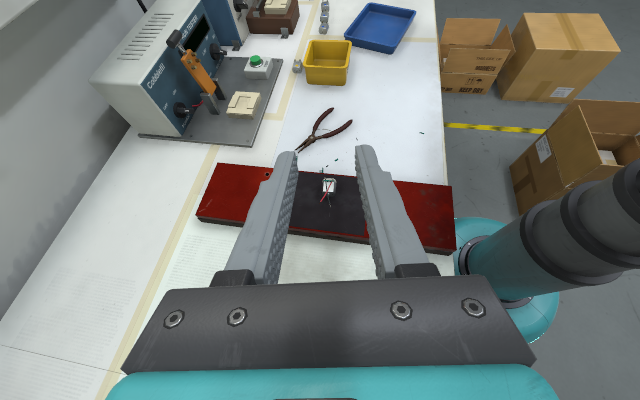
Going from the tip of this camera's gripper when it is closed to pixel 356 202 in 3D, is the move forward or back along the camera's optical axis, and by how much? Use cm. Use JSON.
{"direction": "forward", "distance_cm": 21.2}

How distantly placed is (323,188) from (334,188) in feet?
0.05

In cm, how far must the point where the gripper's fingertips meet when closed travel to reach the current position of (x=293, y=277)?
23.9

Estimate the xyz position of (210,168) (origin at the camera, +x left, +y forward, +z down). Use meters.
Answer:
(0.198, 0.458, -0.057)

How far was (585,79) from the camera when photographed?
4.313 feet

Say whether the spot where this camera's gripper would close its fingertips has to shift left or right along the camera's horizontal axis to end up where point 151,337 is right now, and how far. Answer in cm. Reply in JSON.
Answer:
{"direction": "left", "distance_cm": 4.1}

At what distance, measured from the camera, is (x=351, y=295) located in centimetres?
6.0

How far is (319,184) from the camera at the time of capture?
397 millimetres

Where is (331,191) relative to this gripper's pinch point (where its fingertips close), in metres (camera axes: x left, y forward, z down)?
(-0.013, 0.206, 0.014)

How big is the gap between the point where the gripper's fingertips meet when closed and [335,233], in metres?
0.21

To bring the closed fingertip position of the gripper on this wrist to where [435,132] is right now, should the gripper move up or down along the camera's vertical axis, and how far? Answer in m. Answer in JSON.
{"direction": "up", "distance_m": 0.096}

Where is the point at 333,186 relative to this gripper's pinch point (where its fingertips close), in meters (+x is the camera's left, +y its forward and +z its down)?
(-0.016, 0.210, 0.006)

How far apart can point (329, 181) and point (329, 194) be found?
0.76 inches

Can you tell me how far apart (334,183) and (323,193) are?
2.2 centimetres

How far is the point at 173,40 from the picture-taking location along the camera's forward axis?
0.40 m

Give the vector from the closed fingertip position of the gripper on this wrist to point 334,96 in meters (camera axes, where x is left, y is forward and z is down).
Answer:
(-0.026, 0.357, -0.187)

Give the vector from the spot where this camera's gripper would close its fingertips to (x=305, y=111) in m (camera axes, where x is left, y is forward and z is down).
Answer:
(0.033, 0.342, -0.151)

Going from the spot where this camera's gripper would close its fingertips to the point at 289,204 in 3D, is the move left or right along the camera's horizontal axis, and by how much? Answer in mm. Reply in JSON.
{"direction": "left", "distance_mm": 20}

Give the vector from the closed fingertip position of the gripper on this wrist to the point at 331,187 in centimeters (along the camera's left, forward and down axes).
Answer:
(-1.3, 20.9, 0.8)

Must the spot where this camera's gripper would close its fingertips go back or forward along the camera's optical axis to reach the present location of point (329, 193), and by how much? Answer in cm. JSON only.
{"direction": "forward", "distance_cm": 21.1}
